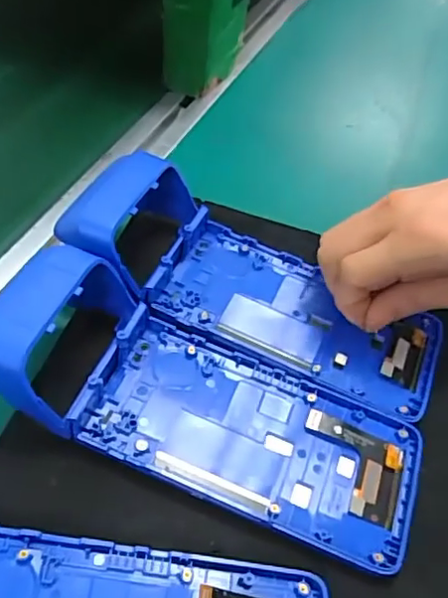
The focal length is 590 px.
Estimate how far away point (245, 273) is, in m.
0.33
